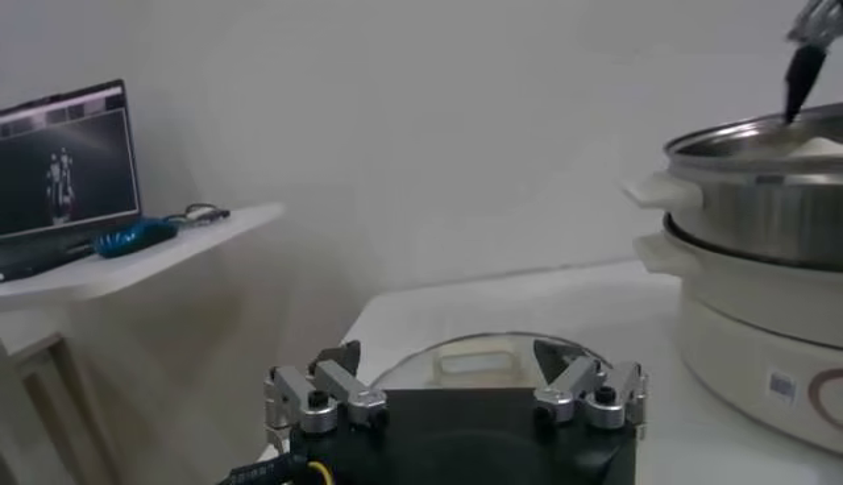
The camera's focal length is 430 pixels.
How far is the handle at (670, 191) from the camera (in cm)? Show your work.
Real size ≈ 6.0 cm
Opposite edges: (625, 191), (701, 191)
Apparent size = 701 - 625 = 76 px
Depth = focal length · real size / apparent size = 430 · 6.0 / 76 = 33.9 cm
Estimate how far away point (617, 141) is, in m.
0.677
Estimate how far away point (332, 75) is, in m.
0.724
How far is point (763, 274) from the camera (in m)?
0.303
